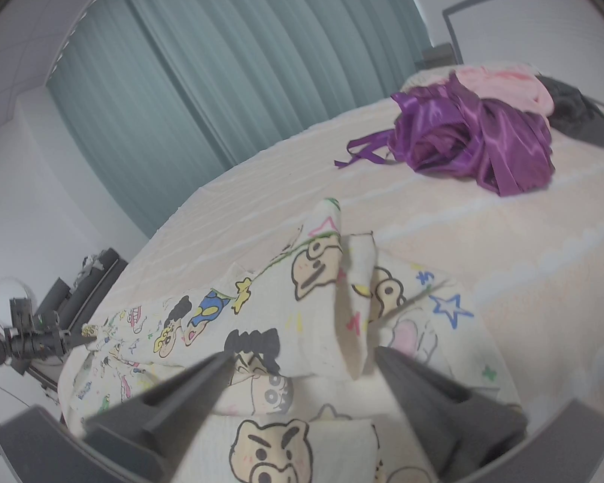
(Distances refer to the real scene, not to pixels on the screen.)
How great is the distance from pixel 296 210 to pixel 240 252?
0.304 feet

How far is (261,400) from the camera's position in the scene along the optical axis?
9.5 cm

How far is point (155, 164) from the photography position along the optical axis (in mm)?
1472

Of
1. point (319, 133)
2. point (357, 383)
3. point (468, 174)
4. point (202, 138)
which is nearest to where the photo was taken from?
point (357, 383)

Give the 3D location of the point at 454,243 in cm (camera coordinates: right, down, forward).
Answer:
(11.3, 0.0, 12.1)

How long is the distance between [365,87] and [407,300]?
152.5cm

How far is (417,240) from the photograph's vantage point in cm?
14.0

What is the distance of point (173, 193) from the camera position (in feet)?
5.466

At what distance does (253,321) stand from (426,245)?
134 millimetres

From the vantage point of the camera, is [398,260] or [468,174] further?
[468,174]

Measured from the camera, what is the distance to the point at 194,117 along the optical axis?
49.01 inches

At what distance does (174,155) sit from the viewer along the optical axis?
4.679 ft

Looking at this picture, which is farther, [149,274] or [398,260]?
[149,274]

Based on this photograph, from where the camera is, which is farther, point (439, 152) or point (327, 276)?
point (439, 152)

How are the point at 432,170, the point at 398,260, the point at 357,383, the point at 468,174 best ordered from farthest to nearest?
1. the point at 432,170
2. the point at 468,174
3. the point at 398,260
4. the point at 357,383

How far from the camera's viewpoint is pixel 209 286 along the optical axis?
8.54 inches

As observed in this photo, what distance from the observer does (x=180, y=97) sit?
113.6 cm

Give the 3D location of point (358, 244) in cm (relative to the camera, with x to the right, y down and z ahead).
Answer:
(3.6, 0.2, 12.2)

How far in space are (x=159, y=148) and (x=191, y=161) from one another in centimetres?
35.0

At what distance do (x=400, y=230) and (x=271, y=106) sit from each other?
144.7 centimetres

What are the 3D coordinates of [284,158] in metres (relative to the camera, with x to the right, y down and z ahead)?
(-0.057, -0.281, 0.626)

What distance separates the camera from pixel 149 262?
49.3 cm

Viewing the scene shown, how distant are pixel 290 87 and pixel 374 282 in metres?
1.489
